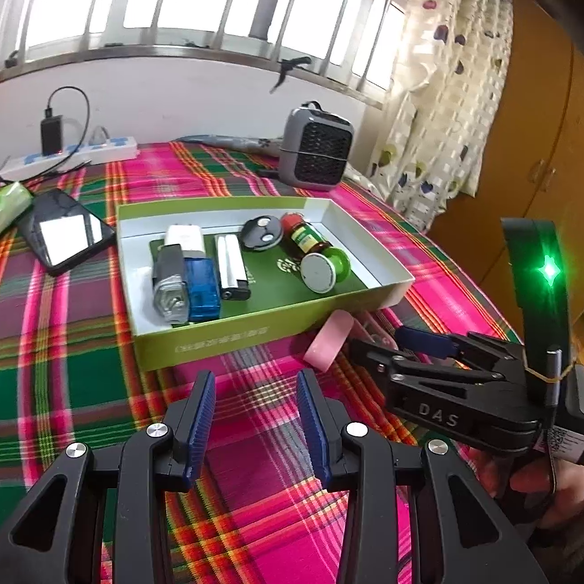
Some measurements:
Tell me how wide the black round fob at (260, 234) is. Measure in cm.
roughly 4.1 centimetres

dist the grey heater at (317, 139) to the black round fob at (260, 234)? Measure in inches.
roughly 8.7 inches

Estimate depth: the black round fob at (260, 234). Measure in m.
roughly 0.248 metres

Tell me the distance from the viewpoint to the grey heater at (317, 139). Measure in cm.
roughly 34.4 centimetres

